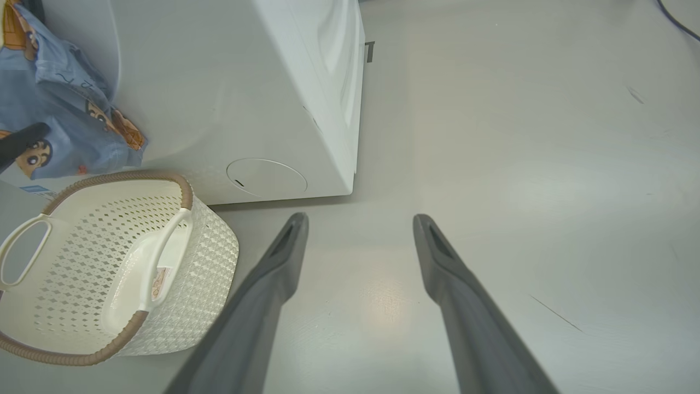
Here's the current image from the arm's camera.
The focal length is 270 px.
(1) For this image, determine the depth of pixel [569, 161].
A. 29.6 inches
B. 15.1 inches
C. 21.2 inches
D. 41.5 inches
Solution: B
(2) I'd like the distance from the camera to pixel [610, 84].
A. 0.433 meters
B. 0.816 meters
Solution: A
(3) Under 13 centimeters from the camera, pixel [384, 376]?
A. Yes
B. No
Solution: B
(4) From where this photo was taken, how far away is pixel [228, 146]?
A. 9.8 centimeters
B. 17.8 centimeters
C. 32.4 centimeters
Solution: C
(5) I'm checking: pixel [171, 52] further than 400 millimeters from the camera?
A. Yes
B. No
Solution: B
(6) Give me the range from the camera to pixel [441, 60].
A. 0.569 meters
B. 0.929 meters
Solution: A
